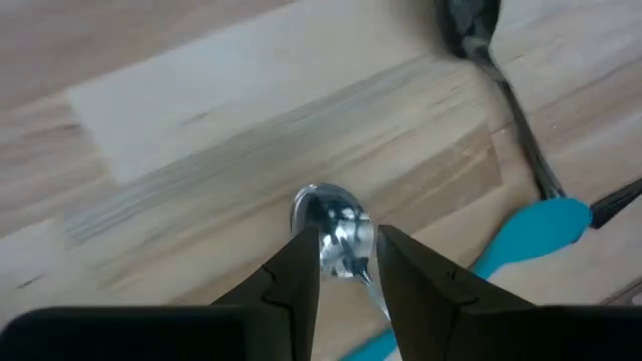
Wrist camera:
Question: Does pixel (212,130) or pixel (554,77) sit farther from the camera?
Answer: pixel (554,77)

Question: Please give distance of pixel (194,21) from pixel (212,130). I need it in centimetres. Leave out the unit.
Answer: 4.8

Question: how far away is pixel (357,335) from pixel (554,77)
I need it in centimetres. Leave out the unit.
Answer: 19.3

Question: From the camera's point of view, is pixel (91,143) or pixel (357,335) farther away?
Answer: pixel (357,335)

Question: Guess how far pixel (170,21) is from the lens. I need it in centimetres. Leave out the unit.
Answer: 14.0

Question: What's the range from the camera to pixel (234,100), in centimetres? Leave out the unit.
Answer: 15.2

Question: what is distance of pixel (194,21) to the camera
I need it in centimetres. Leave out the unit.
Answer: 14.3

